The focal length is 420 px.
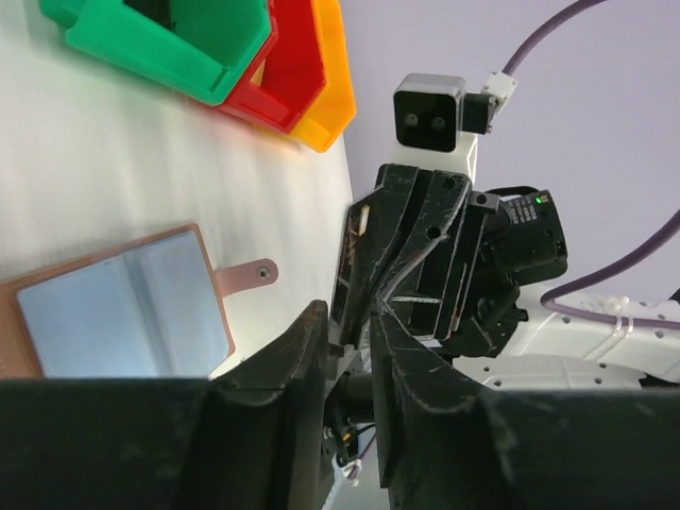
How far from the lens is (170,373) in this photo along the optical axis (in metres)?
0.249

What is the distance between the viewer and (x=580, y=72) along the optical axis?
66.7cm

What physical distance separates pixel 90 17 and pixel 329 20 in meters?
0.377

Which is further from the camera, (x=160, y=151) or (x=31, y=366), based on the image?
(x=160, y=151)

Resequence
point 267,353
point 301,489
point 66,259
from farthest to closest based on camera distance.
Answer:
point 66,259
point 267,353
point 301,489

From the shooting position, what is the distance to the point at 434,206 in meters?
0.236

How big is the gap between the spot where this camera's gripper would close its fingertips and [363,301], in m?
0.051

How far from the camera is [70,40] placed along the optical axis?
198mm

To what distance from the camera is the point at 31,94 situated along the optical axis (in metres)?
0.199

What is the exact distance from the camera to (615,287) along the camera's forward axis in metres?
0.690

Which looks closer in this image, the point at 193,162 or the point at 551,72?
the point at 193,162

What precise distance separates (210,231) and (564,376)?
38.9 centimetres

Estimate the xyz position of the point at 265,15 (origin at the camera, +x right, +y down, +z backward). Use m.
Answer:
(-0.055, -0.164, -0.281)

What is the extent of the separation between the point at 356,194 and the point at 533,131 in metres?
0.329

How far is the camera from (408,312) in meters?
0.246

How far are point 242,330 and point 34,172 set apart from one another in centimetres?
19.4

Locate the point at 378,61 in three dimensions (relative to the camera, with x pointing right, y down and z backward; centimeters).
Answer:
(6.3, -36.6, -77.6)

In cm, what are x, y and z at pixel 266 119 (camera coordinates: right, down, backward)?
(-7.1, -12.2, -37.0)

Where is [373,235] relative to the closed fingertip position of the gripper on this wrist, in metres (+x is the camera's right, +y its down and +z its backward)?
(0.015, -0.031, -0.083)

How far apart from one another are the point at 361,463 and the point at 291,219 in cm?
35.6

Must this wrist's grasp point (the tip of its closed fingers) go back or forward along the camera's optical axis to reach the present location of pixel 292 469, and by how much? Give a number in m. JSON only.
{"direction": "back", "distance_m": 0.089}

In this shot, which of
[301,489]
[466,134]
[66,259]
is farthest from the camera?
[466,134]

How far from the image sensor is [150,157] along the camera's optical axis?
27.1 cm

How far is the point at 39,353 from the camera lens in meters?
0.176

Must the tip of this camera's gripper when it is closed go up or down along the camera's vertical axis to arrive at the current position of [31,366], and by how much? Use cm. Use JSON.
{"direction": "down", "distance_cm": 2.8}

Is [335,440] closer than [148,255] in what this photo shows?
No

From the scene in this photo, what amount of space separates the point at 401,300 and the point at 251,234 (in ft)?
0.656
